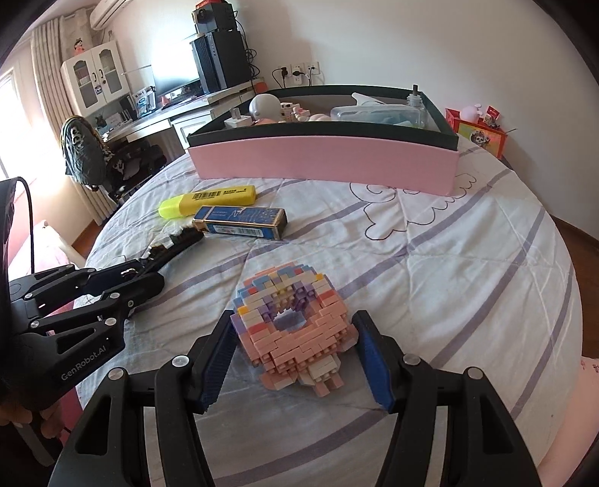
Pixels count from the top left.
- depth to point column 293, row 412: 9 cm.
- point column 147, row 247 vs point column 225, row 384 nearer camera: Point column 225, row 384.
- depth at point column 224, row 358: 9 cm.
